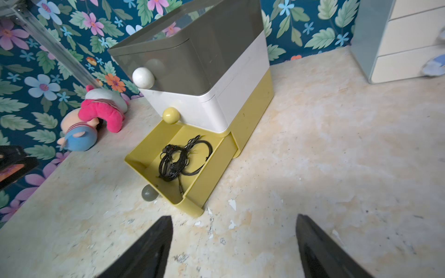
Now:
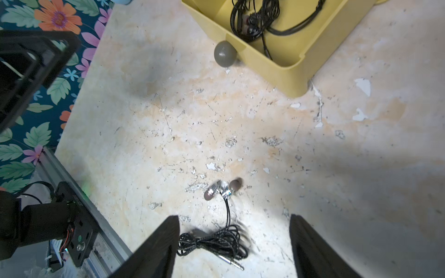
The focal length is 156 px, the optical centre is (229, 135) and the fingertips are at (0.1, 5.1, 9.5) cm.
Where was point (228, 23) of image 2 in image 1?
[157, 169]
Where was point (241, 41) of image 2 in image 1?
[154, 188]
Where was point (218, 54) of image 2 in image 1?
[144, 193]
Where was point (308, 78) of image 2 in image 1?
[200, 204]
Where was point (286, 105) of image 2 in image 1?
[192, 224]
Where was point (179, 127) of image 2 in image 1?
[104, 262]
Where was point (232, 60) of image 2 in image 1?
[156, 195]
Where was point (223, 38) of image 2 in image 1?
[148, 183]
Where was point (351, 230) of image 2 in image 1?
out of view
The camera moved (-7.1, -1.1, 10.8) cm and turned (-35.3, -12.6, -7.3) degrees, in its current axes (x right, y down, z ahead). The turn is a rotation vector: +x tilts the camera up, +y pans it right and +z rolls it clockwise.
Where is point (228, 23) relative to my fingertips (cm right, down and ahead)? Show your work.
In image 1: (157, 169)
Lens distortion: small, but non-square pixels can throw off triangulation
Depth by eye ≈ 24.3 cm
Right of the camera ≈ -0.2 cm
Down from the camera ≈ -16.3 cm
From the fingertips = (right, down, depth) - fingertips = (-0.2, -16.3, 24.3) - (0.1, 5.1, 9.5) = (-0.3, -21.4, 14.8) cm
Between the fingers? no
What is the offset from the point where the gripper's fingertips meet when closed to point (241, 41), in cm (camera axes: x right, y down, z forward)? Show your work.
In image 1: (154, 188)
Lens distortion: small
Without the rotation = (154, 188) rotated by (35.3, 12.6, 7.3) degrees = (194, 81)
Parallax in x = 194 - 241 = -47 px
Pixels from centre = 194 - 229 = -35 px
Depth = (focal length × move right - pixels from centre × move ahead) / parallax = (156 × (-7.1) - (-35) × 10.8) / (-47) = (-1107.6 - (-378)) / (-47) = -729.6 / (-47) = 15.5 cm
Right of the camera ≈ 1.1 cm
Down from the camera ≈ -8.7 cm
From the fingertips = (right, down, depth) - fingertips = (1.1, -8.7, 15.5) - (0.1, 5.1, 9.5) = (1.0, -13.8, 6.0) cm
Between the fingers? no
